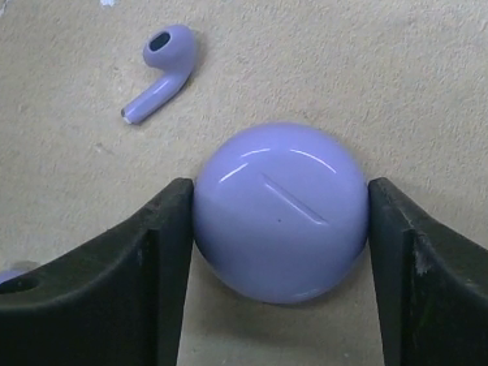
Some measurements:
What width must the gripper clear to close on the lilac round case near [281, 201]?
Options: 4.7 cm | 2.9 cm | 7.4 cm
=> 4.7 cm
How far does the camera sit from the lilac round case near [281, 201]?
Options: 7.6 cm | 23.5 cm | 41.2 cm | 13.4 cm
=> 13.4 cm
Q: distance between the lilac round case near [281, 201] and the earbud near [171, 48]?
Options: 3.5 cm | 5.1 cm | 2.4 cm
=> 5.1 cm
